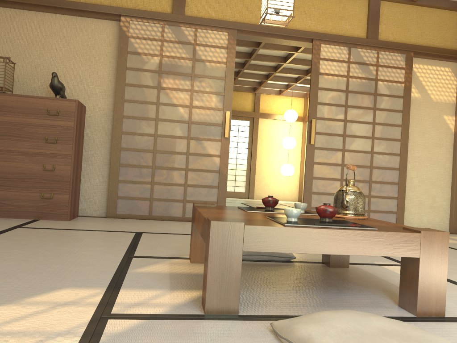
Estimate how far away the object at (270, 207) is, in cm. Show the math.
Edges: (256, 206), (280, 208)
Actual span ≈ 15.3 cm
Span in the image = √((280 − 256)² + (208 − 206)²) = 24 px
Focal length ≈ 400 px
Distance = focal length × actual span ÷ span in the image = 400 × 15.3 ÷ 24 = 255.0 cm
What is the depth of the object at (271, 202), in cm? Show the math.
Edges: (261, 200), (278, 200)
Actual span ≈ 9.9 cm
Span in the image = 278 − 261 = 17 px
Distance = focal length × actual span ÷ span in the image = 400 × 9.9 ÷ 17 = 232.9 cm
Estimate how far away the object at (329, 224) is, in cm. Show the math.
Edges: (267, 216), (377, 229)
Actual span ≈ 49.0 cm
Span in the image = √((377 − 267)² + (229 − 216)²) = 111 px
Distance = focal length × actual span ÷ span in the image = 400 × 49.0 ÷ 111 = 176.6 cm
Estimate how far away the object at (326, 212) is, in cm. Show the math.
Edges: (315, 210), (337, 210)
Actual span ≈ 9.9 cm
Span in the image = 337 − 315 = 22 px
Distance = focal length × actual span ÷ span in the image = 400 × 9.9 ÷ 22 = 180.0 cm
